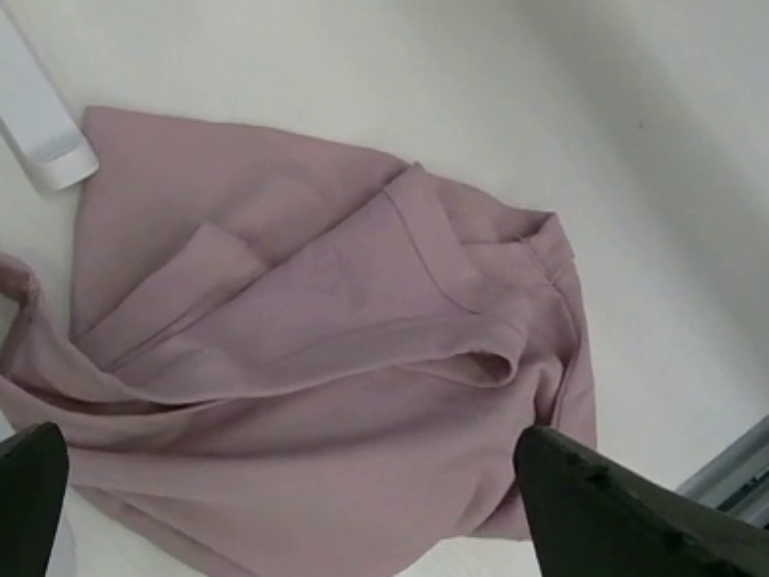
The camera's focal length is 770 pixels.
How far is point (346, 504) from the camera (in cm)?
35.0
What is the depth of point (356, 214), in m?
0.39
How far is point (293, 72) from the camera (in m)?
0.42
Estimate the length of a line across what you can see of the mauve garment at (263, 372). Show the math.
Real size ≈ 23.2 cm
Edge pixels: (192, 564), (347, 147)
Size in pixels = √((347 − 192)² + (564 − 147)²) = 445 px
